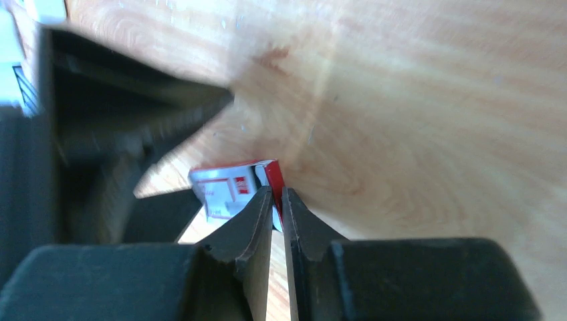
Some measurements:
the spot at pixel (103, 225) distance from lens (mm) = 66
camera range to the spot at pixel (53, 73) (mm) = 88
depth reading for the spot at pixel (541, 83) (mm) = 75
the spot at pixel (244, 237) distance from viewpoint (mm) = 82
